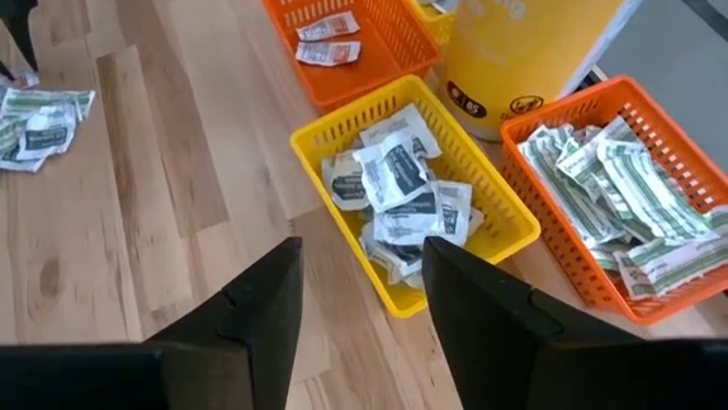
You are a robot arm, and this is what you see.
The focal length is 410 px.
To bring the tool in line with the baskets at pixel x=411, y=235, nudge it right.
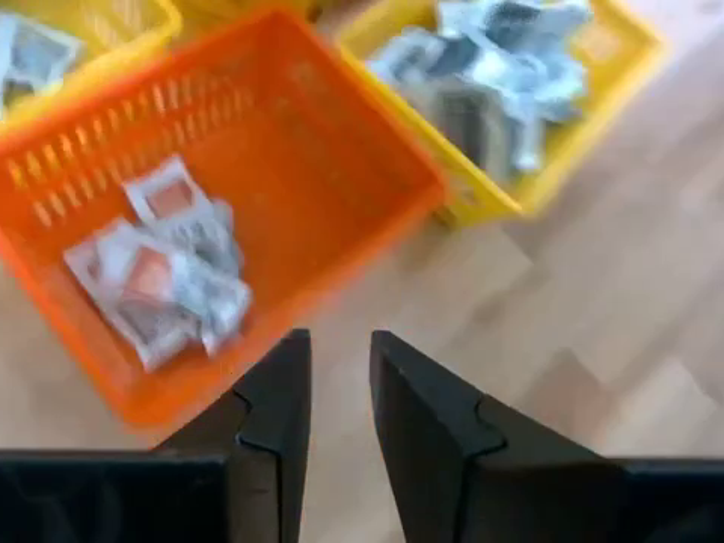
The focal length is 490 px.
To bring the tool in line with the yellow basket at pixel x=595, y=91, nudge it right.
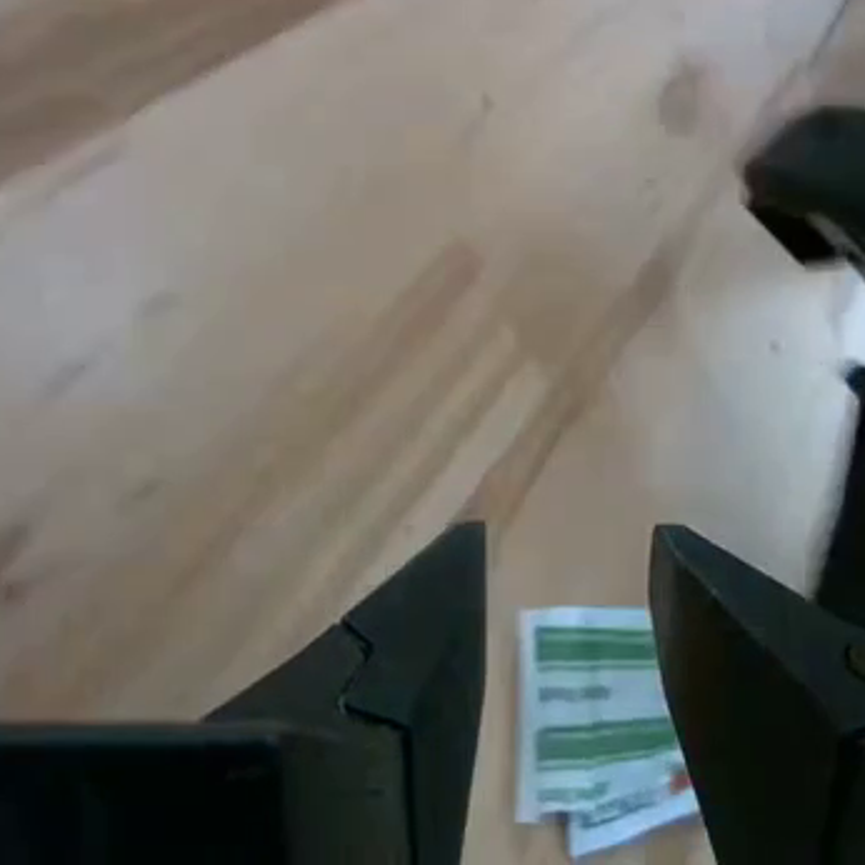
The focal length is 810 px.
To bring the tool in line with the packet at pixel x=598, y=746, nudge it right.
